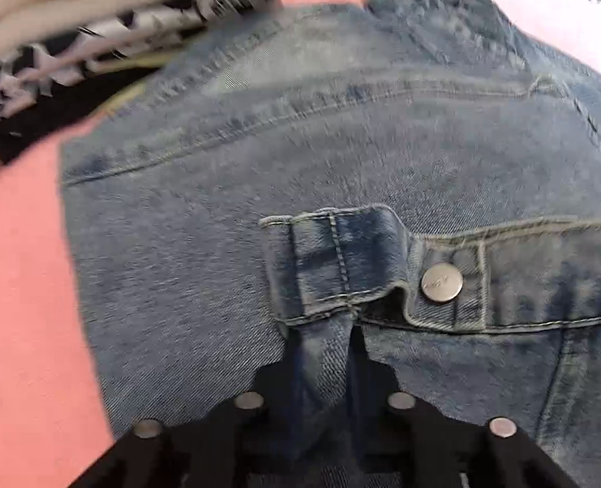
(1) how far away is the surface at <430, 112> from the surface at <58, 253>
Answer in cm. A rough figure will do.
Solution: 24 centimetres
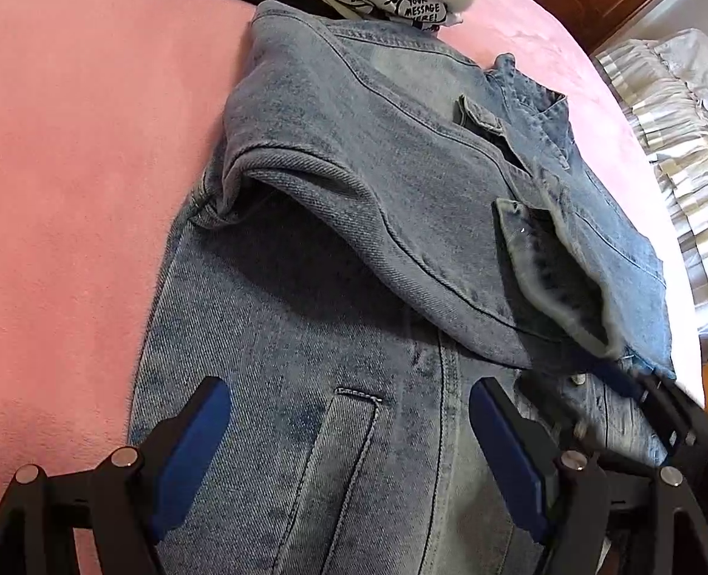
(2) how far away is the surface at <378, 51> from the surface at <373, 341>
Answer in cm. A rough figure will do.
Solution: 25 centimetres
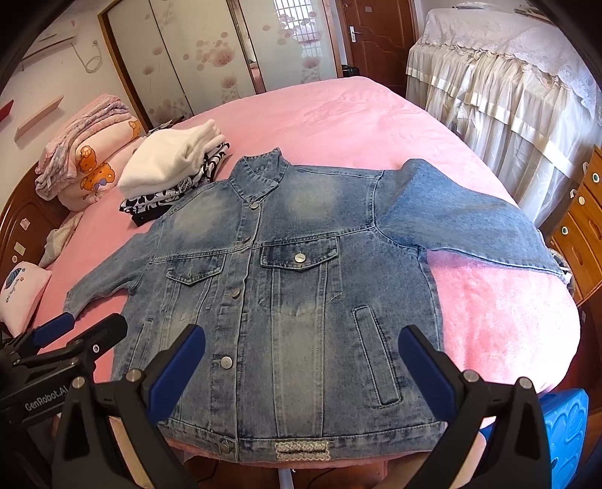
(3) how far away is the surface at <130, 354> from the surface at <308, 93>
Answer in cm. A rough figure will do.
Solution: 129 centimetres
